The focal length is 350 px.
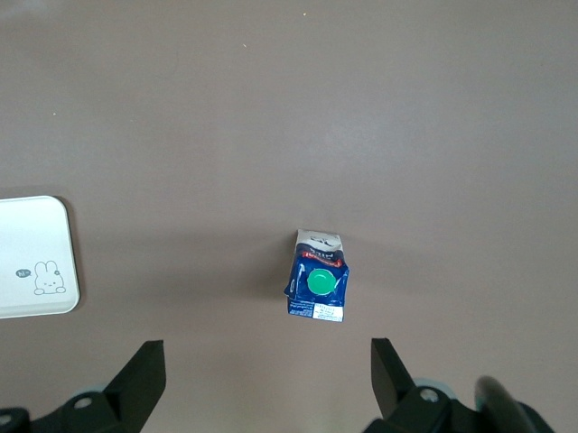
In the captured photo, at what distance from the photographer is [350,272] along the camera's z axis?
2.112 ft

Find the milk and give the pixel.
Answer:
(316, 289)

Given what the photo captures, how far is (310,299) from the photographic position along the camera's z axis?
44.1 centimetres

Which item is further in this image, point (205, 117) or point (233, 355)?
point (233, 355)

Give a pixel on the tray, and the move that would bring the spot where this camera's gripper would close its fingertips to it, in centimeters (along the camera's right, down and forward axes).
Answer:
(32, 257), offset (-46.7, 1.4, 47.5)

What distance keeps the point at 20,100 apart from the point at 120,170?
0.697 ft

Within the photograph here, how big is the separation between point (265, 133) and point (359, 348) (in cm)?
43.6

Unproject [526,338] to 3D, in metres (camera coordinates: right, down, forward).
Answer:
(0.445, 0.229, 0.654)

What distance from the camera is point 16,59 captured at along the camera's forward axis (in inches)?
23.89

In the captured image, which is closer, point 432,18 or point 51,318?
point 432,18

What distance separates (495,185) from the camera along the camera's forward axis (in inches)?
24.39

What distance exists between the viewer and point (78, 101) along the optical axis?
2.014 ft

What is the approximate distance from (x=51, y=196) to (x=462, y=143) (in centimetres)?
74.5

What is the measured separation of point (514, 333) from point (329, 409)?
382 mm

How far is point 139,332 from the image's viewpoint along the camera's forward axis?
665 millimetres

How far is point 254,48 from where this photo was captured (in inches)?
23.54

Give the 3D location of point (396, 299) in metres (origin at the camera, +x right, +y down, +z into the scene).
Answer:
(0.196, 0.151, 0.648)

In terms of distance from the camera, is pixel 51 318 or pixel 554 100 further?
pixel 51 318

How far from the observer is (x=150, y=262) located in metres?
0.648
